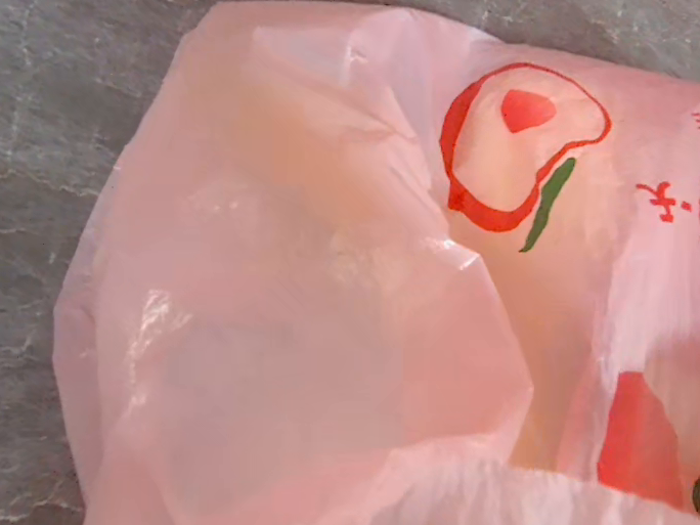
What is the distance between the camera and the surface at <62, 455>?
About 196 mm.
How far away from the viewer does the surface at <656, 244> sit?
About 190 mm.
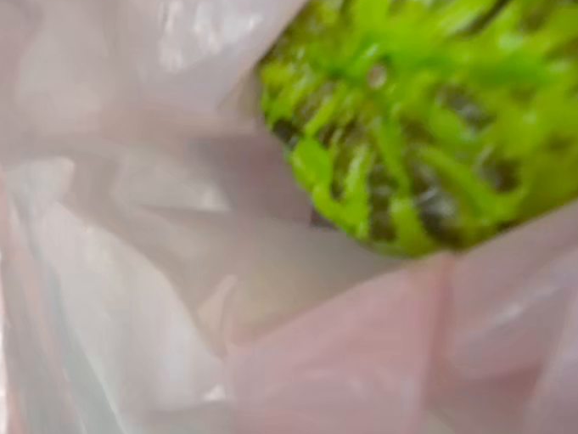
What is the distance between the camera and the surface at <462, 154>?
About 114 mm.
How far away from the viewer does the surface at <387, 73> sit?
About 115 mm.
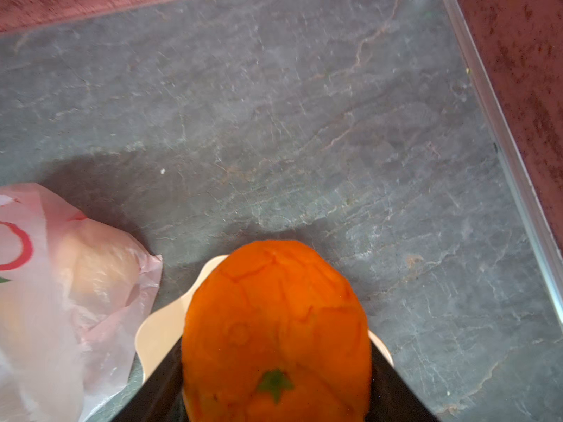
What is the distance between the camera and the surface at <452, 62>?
About 348 mm.
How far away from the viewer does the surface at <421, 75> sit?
About 345 mm.
